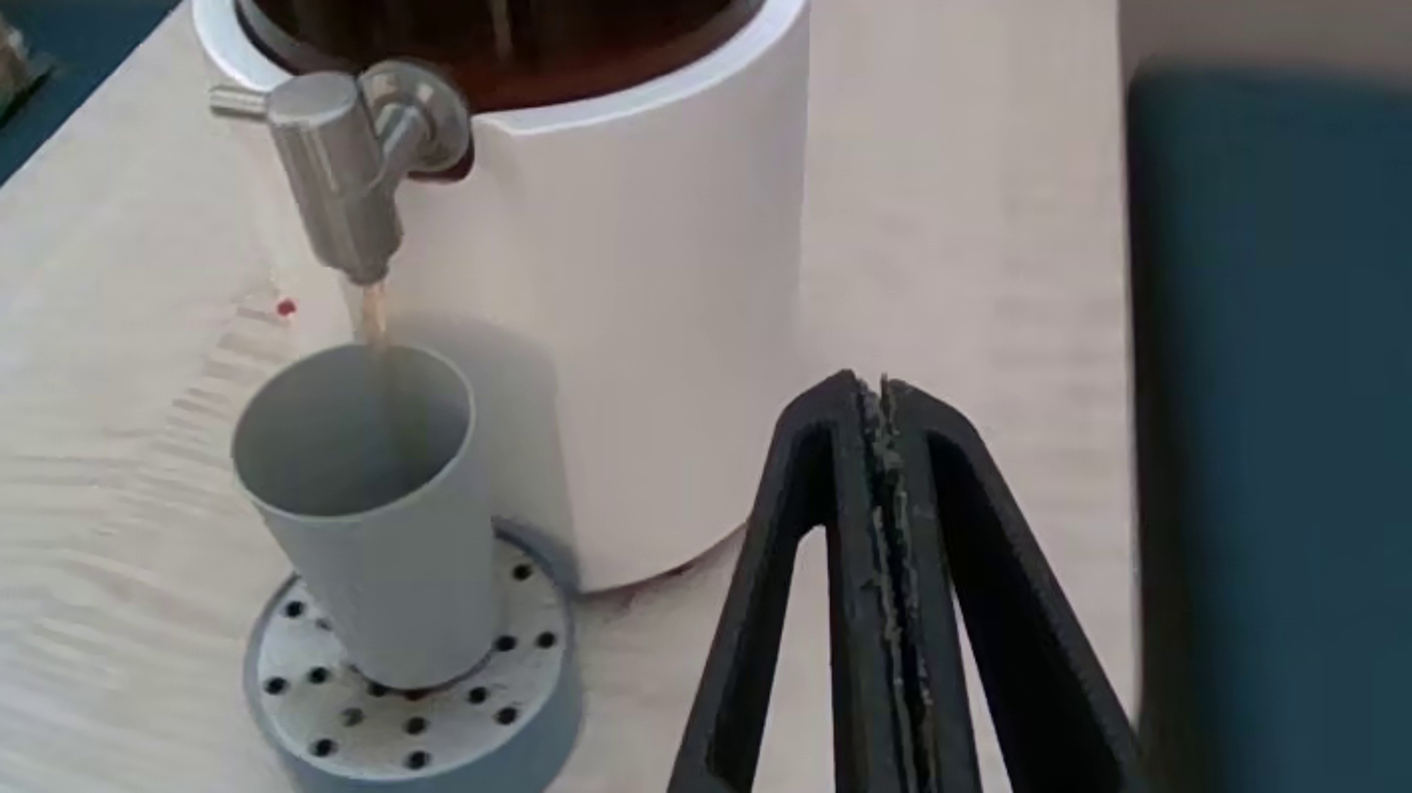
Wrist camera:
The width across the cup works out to 6.8 cm.
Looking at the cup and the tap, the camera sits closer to the tap.
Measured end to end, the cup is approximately 12.3 cm.
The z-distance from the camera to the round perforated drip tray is 45.4 cm.
